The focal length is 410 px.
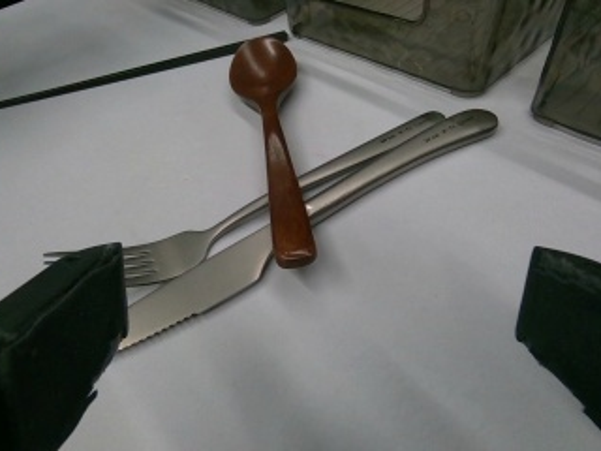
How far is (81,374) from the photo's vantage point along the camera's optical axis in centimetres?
6.5

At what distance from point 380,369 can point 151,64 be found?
0.270 m

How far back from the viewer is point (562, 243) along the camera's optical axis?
0.509ft

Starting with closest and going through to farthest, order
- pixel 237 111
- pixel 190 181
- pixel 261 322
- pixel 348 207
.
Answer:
pixel 261 322 < pixel 348 207 < pixel 190 181 < pixel 237 111

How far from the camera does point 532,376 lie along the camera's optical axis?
5.01 inches

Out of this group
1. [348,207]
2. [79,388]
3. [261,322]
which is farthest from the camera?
[348,207]

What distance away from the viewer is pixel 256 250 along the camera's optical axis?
0.560 feet

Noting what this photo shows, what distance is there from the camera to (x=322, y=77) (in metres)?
0.250

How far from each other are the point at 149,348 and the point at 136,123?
15.6cm

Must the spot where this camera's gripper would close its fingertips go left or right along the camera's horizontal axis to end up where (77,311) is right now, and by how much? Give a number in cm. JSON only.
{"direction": "left", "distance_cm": 3.8}

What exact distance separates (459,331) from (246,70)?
0.177m

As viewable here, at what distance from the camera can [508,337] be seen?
0.446ft

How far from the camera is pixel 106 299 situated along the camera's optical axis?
7.1 centimetres

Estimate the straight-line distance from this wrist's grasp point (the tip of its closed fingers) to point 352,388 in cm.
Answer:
5.1

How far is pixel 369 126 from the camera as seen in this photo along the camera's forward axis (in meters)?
0.213

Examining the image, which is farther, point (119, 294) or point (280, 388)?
point (280, 388)

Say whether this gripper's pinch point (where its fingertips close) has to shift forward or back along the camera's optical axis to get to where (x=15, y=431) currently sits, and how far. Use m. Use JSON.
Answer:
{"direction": "back", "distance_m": 0.061}

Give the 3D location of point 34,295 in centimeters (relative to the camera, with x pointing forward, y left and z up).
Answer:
(6.0, 4.0, -1.1)

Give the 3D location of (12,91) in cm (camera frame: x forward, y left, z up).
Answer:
(30.8, 22.7, 10.6)

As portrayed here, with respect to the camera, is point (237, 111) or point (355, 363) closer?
point (355, 363)

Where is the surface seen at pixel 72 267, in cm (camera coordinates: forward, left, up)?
(6.8, 3.9, -0.7)

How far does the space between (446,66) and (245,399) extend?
0.186 meters

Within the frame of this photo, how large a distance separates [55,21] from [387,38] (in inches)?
13.72

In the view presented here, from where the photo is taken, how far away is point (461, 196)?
6.93 inches

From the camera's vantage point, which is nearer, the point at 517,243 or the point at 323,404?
the point at 323,404

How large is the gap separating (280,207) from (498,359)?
0.305 feet

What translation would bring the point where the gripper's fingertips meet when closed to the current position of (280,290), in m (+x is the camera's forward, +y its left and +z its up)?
(0.046, 0.011, -0.019)
